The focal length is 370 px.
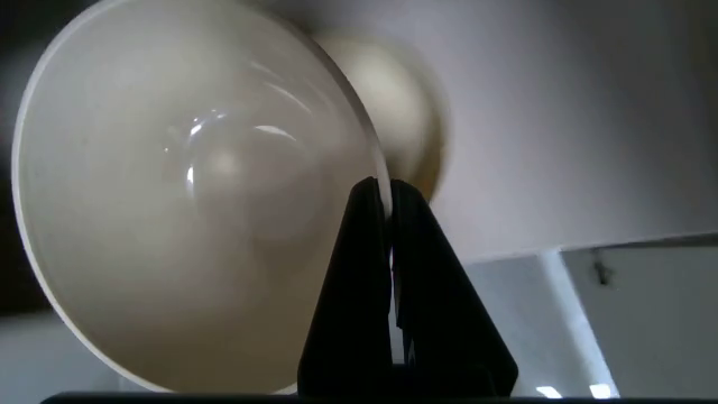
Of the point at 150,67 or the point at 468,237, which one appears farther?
the point at 468,237

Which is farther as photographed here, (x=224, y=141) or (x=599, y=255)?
(x=599, y=255)

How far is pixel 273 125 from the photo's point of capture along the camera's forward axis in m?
0.191

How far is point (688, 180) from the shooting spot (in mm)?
215

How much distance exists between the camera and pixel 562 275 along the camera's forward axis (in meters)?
0.581

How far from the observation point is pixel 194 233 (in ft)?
0.652

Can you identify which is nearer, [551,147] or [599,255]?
[551,147]

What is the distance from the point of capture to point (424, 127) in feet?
0.800

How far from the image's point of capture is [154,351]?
165 mm

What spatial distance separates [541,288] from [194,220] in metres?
0.558

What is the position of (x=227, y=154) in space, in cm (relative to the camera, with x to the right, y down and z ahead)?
(-7.1, -2.5, 19.9)

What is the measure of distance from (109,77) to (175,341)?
125 millimetres

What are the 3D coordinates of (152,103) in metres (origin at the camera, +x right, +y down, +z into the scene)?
(-0.103, -0.049, 0.184)

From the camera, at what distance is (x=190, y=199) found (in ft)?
0.657

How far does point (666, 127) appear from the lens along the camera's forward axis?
0.222 metres

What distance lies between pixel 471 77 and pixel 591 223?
0.121m

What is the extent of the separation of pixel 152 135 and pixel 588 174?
254 mm
